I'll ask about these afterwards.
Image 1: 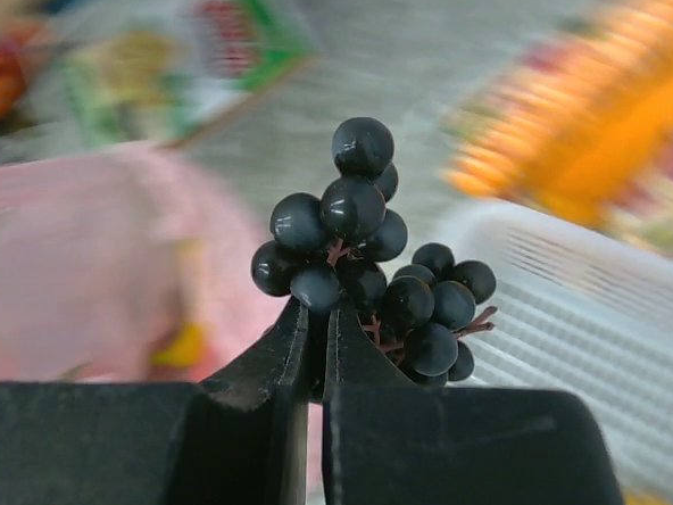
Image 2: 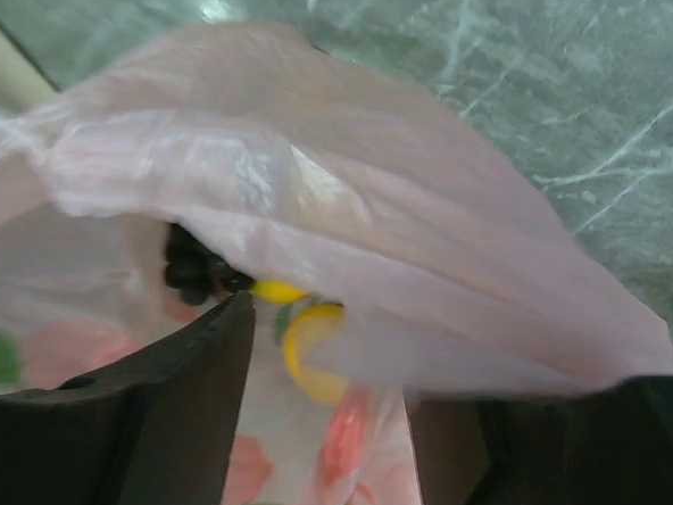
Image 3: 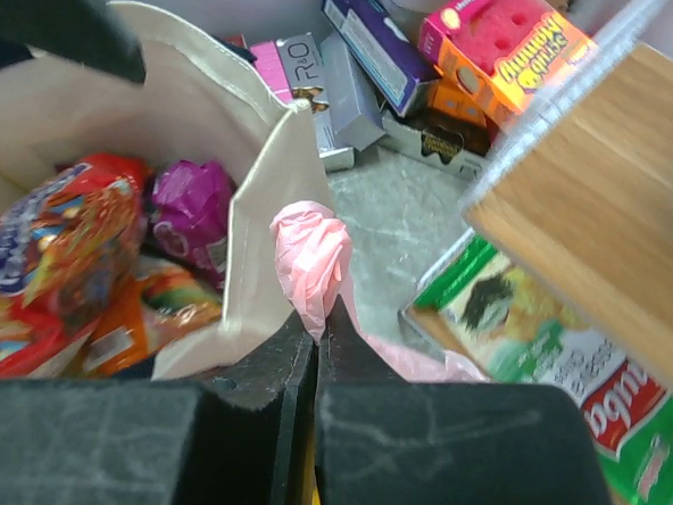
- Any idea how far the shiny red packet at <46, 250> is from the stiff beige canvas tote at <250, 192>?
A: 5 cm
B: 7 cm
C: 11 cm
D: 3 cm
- C
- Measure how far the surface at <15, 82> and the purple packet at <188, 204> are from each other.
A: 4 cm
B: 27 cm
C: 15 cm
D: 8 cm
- C
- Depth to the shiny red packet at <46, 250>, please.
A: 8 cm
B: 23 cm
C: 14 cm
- B
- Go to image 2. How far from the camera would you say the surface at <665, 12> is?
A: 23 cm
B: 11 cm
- A
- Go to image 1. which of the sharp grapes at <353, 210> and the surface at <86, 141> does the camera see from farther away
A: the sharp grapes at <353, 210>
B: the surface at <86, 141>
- B
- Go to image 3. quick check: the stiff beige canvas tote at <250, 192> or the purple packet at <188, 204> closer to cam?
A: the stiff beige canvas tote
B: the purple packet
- A
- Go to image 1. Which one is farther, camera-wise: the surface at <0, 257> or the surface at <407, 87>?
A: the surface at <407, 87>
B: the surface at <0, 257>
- A
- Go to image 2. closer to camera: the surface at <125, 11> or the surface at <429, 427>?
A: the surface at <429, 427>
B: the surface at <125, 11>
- A
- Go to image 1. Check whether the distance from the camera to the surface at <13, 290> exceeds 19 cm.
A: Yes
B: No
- A
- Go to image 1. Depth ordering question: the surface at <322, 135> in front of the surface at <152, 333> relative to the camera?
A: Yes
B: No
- B
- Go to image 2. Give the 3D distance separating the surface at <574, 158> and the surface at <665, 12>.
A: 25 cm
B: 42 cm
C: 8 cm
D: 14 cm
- C
